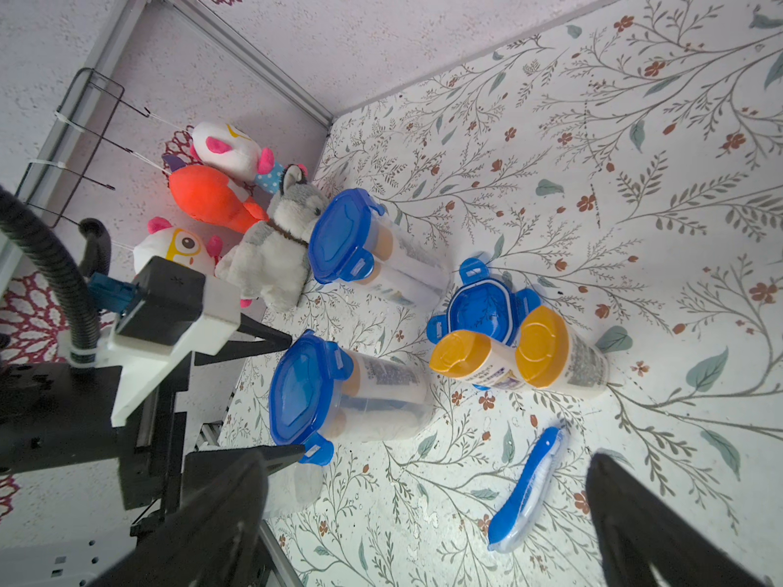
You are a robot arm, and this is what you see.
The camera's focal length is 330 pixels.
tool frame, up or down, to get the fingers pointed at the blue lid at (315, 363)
You'd move down.
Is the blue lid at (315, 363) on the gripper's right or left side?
Left, that's it.
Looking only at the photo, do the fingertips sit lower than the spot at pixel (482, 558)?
No.
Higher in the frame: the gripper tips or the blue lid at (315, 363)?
The blue lid at (315, 363) is higher in the frame.
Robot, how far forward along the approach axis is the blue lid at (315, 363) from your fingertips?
About 149 millimetres along the axis.
